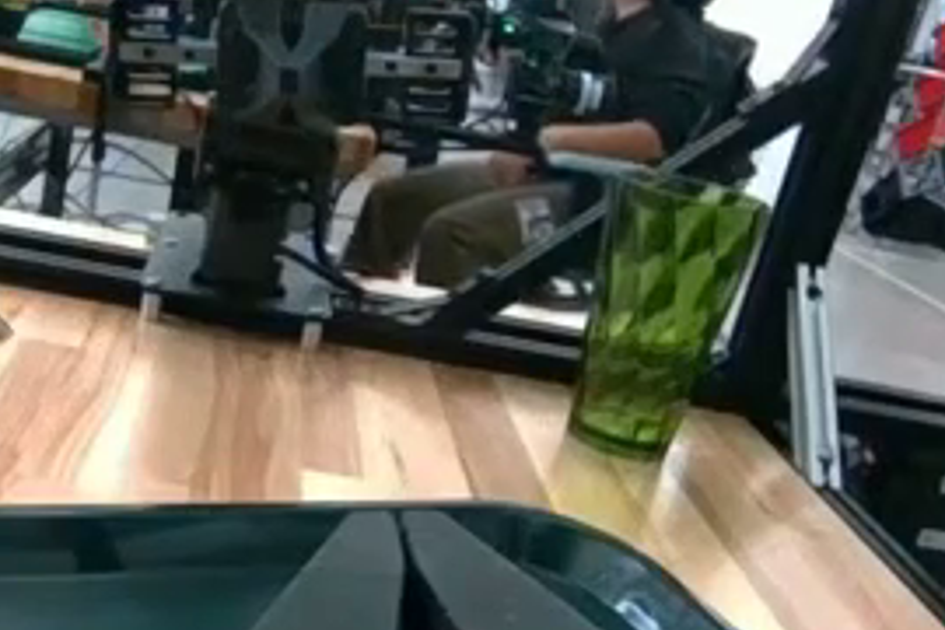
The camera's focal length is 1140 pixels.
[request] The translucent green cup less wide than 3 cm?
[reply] No.
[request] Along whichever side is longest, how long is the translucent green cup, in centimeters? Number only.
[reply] 16.3
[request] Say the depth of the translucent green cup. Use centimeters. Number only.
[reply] 64.9
